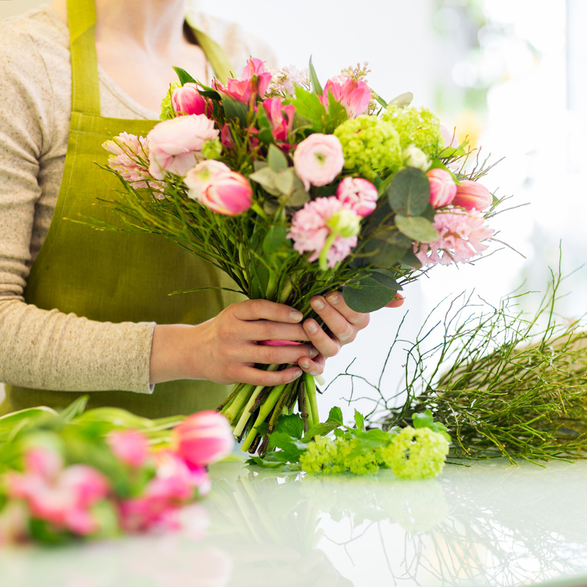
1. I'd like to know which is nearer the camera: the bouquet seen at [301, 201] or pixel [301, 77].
The bouquet seen at [301, 201].
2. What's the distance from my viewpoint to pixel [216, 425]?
23.8 in.
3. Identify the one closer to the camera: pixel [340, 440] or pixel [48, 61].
Pixel [340, 440].
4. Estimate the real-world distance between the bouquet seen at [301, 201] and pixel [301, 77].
7.9 in.
